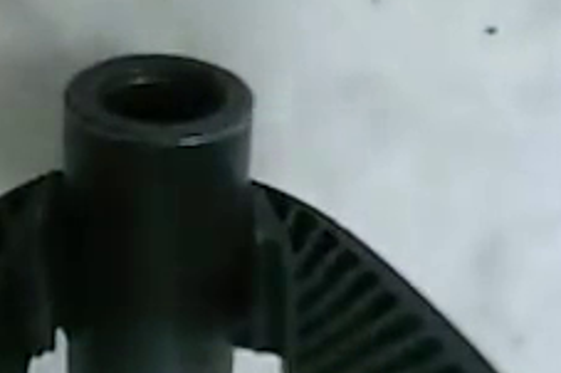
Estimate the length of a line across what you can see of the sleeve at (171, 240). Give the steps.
Actual size ≈ 2.0 cm
Opposite edges: (59, 235), (254, 245)
Size in pixels = √((254 − 59)² + (245 − 235)²) = 195 px
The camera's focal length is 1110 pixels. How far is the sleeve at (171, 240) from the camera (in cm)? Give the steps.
Depth = focal length × actual size / size in pixels = 1110 × 2.0 / 195 = 11.4 cm
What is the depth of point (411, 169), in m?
0.129
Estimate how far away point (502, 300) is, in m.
0.135
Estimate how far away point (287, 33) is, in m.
0.124
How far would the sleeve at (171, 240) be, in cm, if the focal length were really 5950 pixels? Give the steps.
Depth = focal length × actual size / size in pixels = 5950 × 2.0 / 195 = 61.0 cm
